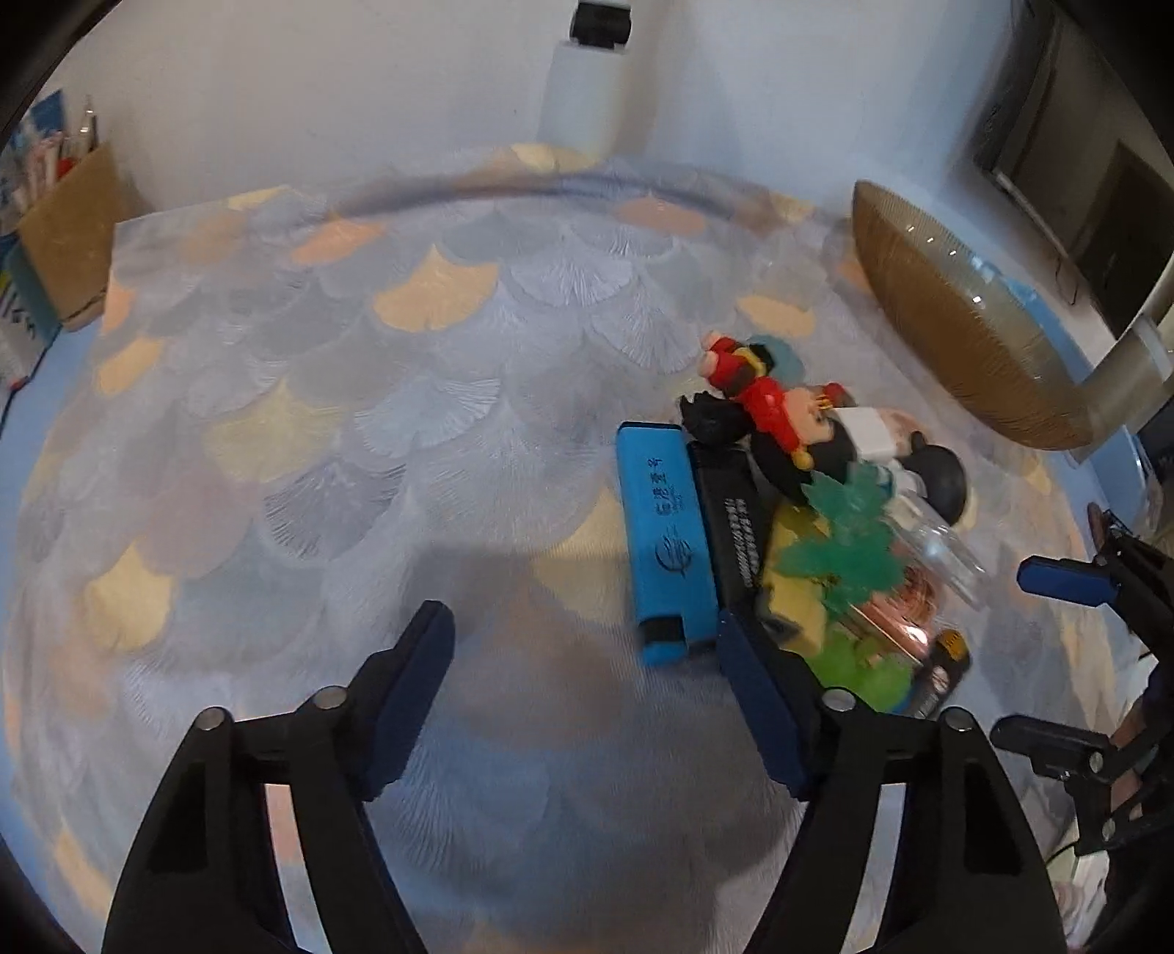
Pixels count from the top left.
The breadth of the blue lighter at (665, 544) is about 2.6 cm.
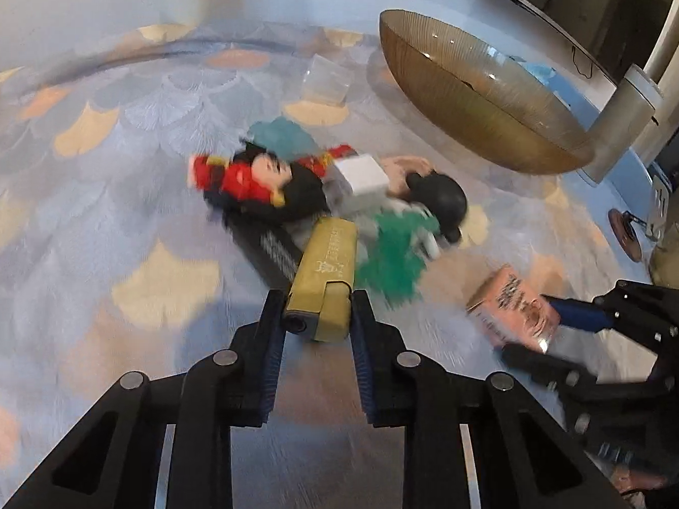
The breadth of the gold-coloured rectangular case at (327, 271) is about 2.3 cm.
